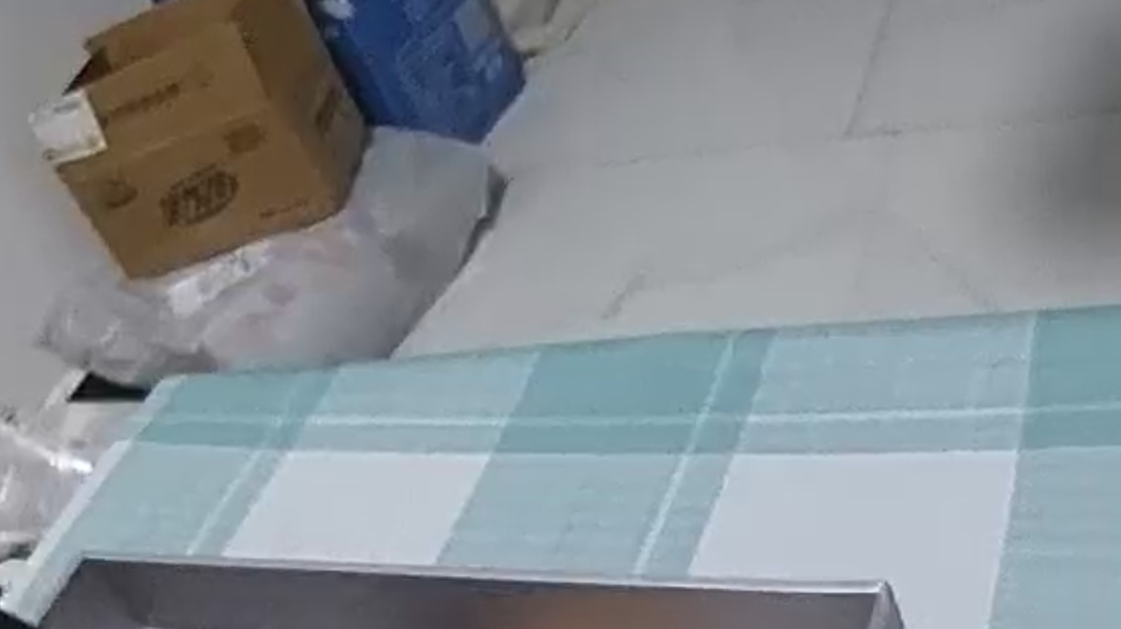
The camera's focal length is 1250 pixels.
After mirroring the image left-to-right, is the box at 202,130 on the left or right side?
right
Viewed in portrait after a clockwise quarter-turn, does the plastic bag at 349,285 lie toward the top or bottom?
top
